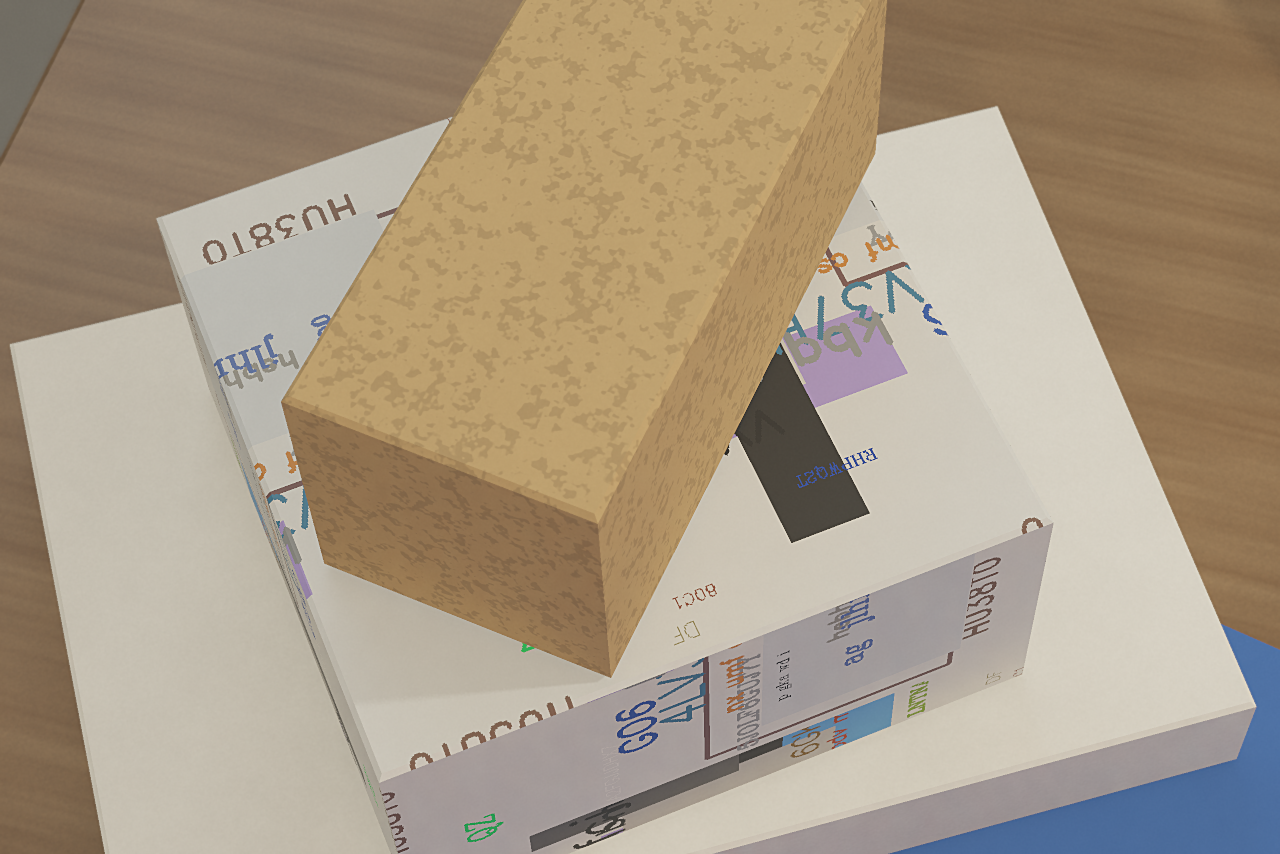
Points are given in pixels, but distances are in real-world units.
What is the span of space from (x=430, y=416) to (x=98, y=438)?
13.3 cm

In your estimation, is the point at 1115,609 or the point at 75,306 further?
the point at 75,306

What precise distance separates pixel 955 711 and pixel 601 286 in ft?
0.371

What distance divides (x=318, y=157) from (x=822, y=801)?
0.174 m

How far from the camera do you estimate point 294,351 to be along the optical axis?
420 mm

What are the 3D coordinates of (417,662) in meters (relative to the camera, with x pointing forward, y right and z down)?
(0.392, -0.032, 0.033)

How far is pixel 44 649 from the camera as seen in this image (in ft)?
1.577

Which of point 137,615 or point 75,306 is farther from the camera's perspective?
point 75,306

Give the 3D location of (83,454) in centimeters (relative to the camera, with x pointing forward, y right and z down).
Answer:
(47.2, -9.5, 0.5)

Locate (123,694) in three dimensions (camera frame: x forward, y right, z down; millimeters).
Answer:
(448, -84, 43)

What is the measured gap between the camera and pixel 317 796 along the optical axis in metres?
0.438

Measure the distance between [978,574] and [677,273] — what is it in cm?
7.2

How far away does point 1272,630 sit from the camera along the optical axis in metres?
0.476

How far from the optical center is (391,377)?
36.2cm

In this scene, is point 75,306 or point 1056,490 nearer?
point 1056,490

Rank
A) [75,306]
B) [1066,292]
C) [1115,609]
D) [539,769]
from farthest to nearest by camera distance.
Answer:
1. [75,306]
2. [1066,292]
3. [1115,609]
4. [539,769]

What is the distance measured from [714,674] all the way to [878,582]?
2.7cm

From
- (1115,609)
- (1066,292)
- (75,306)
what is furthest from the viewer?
(75,306)

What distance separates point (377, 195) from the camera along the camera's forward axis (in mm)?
434

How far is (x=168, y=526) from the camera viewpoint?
46.4cm

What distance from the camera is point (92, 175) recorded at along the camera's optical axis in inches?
20.97

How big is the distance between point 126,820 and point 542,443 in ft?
0.401

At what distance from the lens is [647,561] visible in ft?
1.262
